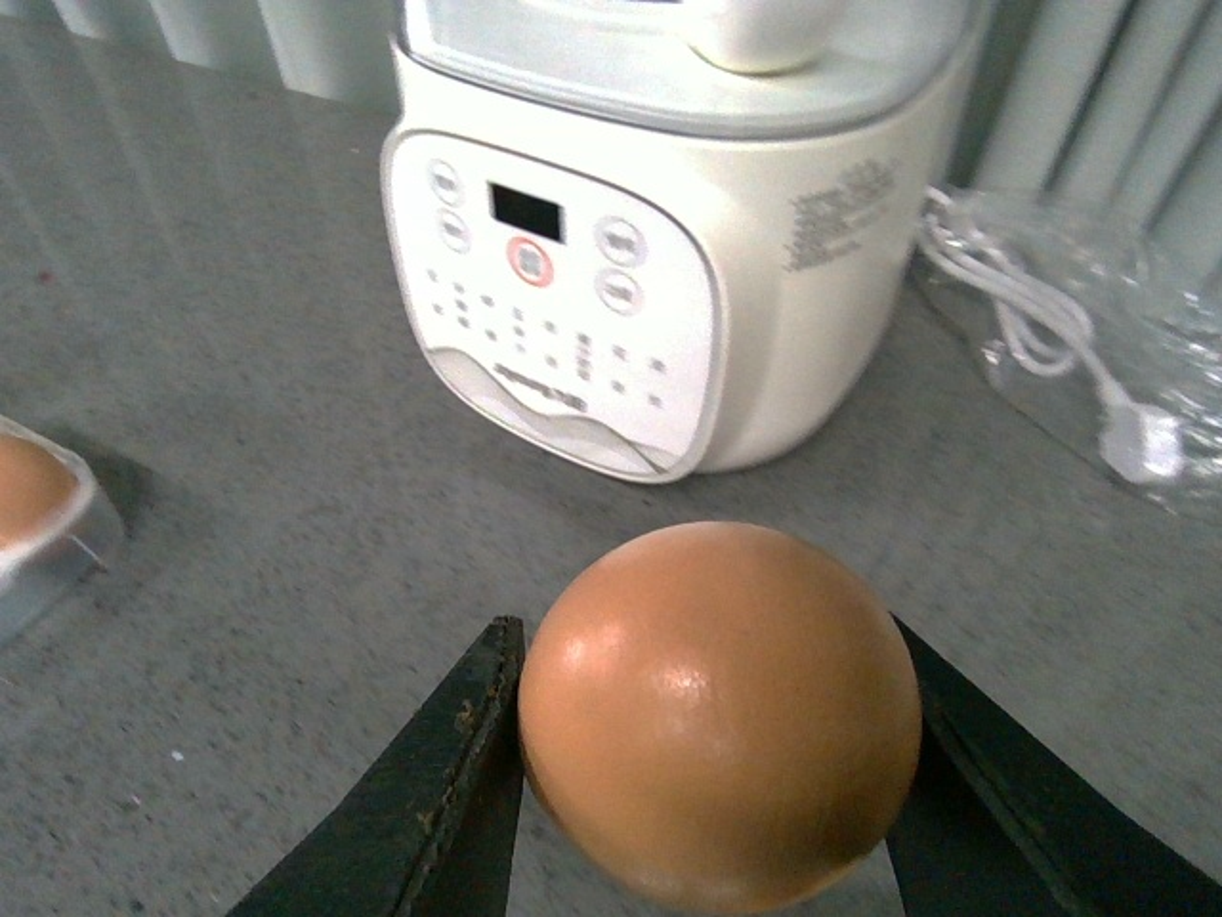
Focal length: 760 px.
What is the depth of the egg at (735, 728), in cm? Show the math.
True size ~ 3.9 cm
Edges: (580, 574), (863, 856)
Size in pixels = sqrt((863 - 580)**2 + (856 - 574)**2) = 400 px
Depth = focal length * true size / size in pixels = 760 * 3.9 / 400 = 7.4 cm
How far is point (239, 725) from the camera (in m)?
0.271
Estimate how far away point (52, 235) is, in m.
0.500
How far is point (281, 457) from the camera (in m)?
0.360
